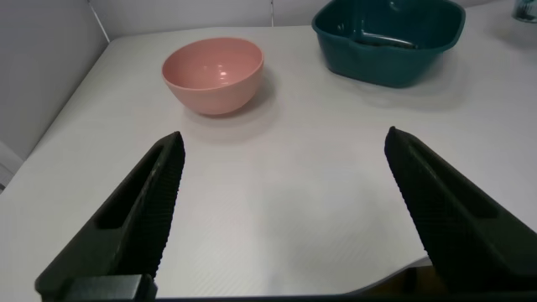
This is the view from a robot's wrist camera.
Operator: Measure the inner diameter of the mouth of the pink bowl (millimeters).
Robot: 148
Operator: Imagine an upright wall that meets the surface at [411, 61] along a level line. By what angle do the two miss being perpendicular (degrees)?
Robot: 71
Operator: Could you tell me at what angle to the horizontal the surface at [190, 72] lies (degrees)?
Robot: 62
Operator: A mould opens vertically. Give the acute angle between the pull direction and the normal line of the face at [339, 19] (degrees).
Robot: 77
